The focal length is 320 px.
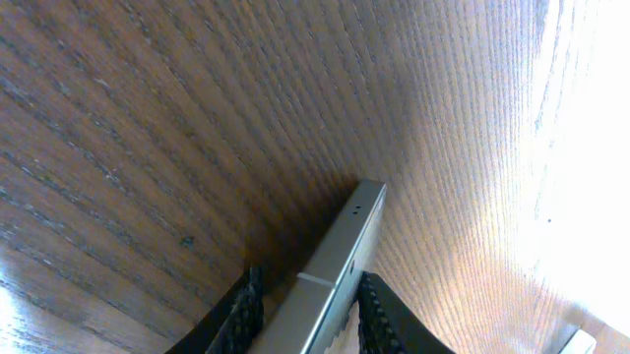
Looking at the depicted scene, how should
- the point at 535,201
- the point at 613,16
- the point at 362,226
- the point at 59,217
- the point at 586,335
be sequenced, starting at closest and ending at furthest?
the point at 59,217 → the point at 362,226 → the point at 613,16 → the point at 535,201 → the point at 586,335

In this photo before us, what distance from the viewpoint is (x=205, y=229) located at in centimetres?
8.2

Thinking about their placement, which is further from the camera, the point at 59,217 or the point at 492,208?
the point at 492,208

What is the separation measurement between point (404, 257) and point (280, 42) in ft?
0.349

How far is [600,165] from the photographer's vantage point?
0.257 metres

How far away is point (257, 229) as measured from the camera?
9.1 cm

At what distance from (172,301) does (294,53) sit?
0.072 m

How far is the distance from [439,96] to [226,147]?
7.6 cm

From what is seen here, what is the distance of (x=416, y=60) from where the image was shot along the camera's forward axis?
0.325 ft

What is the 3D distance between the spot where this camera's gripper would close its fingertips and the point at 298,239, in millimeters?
16

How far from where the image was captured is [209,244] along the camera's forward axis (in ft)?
0.277

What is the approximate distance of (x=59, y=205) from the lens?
6.2 centimetres

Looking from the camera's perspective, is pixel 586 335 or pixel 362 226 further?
pixel 586 335

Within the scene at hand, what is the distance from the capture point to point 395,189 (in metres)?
0.119

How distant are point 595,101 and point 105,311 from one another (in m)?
0.264

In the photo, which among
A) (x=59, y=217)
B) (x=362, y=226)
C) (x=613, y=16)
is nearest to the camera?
(x=59, y=217)

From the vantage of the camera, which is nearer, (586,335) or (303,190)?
(303,190)

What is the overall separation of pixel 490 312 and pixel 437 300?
0.332 ft

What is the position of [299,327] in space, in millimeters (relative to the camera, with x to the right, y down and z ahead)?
(-4, 30, 63)

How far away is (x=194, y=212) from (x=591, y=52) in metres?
0.207

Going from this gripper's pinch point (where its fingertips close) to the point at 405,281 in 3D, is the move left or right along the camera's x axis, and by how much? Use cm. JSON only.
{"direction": "right", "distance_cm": 4.2}

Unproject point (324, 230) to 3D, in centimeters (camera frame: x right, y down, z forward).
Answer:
(0.2, 1.8, 10.6)

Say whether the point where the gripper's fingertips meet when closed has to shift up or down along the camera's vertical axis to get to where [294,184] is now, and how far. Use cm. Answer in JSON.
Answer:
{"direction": "up", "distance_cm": 3.2}

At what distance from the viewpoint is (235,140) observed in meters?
0.077

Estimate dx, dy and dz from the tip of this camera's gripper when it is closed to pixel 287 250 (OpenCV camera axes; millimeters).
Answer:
(-8, -11, 6)

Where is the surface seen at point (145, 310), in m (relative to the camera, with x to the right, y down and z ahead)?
(-0.045, 0.034, 0.082)

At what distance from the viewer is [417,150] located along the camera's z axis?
0.385 feet
